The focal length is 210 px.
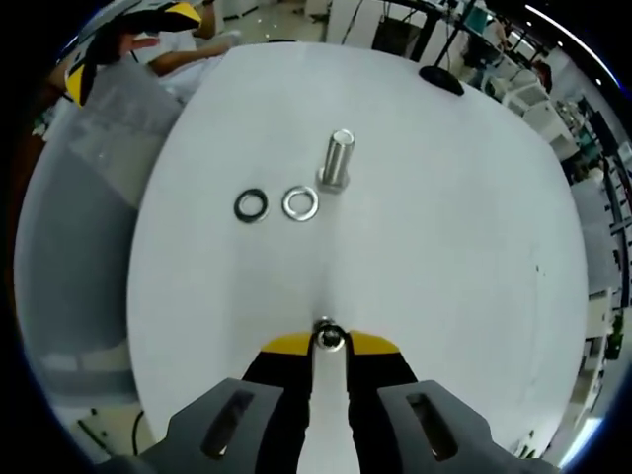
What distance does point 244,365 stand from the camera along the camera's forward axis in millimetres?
150

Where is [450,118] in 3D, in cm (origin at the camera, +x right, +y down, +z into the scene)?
(21.7, -20.9, 26.4)

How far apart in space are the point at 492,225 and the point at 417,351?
193 millimetres

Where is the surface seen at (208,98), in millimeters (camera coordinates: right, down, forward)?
(-175, -218, 228)

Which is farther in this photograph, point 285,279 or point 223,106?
point 223,106

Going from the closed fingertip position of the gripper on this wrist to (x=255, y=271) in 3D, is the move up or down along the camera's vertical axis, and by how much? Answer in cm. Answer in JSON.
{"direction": "up", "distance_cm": 3.6}

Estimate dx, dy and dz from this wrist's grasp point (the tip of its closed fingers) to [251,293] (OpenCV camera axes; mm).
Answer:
(-66, -17, 42)

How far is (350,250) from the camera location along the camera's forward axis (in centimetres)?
18.6

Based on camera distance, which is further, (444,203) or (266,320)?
(444,203)

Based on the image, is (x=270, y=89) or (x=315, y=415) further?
(x=270, y=89)

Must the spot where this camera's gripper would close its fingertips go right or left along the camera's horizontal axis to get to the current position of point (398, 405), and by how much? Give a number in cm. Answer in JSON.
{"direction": "right", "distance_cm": 1.9}

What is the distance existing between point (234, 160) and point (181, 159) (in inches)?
3.02

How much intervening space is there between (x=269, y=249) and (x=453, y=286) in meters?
0.19

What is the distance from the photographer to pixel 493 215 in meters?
0.22

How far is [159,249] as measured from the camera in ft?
0.55

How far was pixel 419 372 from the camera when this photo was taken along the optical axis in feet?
0.53

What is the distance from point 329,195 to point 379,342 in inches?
5.70

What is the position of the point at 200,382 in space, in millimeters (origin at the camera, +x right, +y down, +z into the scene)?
(-116, 134, 139)

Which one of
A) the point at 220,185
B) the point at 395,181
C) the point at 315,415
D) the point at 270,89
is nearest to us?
the point at 315,415

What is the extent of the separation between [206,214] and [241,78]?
0.814 ft

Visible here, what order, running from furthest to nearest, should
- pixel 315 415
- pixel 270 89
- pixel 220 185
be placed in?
pixel 270 89, pixel 220 185, pixel 315 415

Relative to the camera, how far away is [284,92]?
0.778ft

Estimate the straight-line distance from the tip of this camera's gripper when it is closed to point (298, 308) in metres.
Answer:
0.05

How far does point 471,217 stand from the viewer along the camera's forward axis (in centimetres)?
21.3

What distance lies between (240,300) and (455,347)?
0.730 ft

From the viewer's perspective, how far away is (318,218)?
0.628 ft

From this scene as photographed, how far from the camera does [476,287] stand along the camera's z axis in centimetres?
19.0
